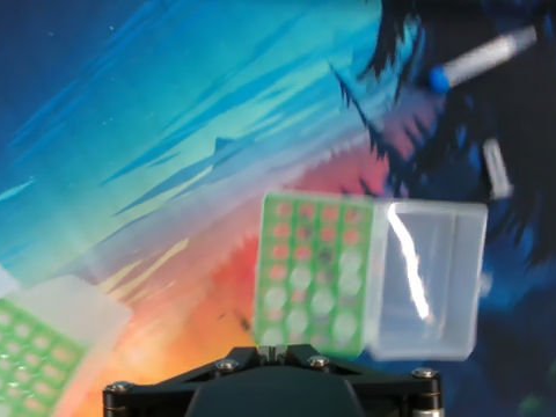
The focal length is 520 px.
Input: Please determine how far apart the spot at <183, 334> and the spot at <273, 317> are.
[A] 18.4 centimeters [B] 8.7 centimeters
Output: [A] 18.4 centimeters
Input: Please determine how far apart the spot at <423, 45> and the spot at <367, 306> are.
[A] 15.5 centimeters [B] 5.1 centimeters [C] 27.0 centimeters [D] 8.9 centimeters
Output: [C] 27.0 centimeters
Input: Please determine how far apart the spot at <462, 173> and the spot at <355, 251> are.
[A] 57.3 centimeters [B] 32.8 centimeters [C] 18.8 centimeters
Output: [C] 18.8 centimeters
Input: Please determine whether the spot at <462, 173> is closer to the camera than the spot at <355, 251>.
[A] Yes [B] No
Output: [B] No
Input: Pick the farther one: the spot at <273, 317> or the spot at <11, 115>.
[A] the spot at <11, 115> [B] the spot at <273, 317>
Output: [A] the spot at <11, 115>
